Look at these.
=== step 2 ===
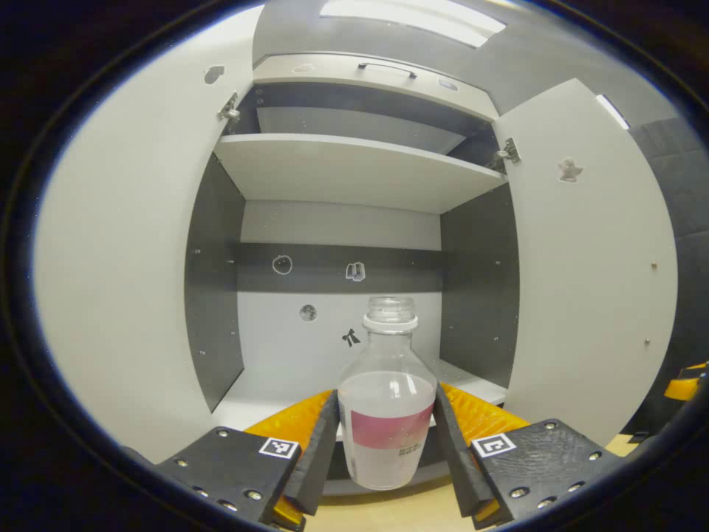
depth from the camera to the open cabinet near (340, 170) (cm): 36.3
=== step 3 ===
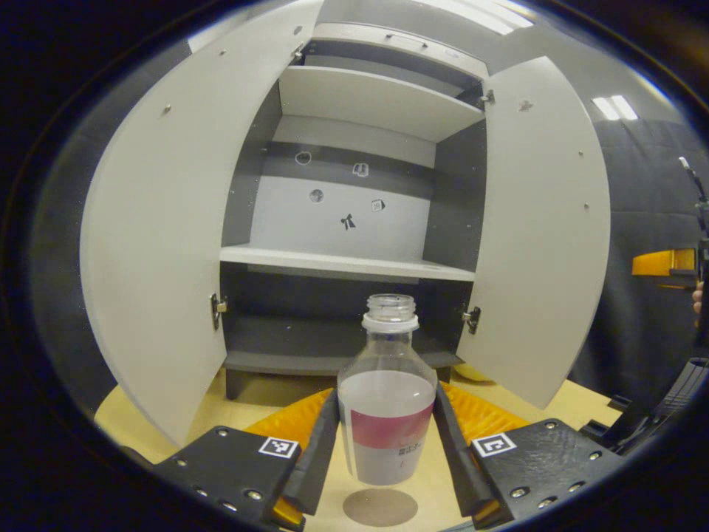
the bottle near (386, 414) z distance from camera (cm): 10.0
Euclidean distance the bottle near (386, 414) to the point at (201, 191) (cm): 28.3
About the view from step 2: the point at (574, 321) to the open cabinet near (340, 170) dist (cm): 43.4
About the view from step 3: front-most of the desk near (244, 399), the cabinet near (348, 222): desk
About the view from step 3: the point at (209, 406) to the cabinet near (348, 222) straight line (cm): 59.4
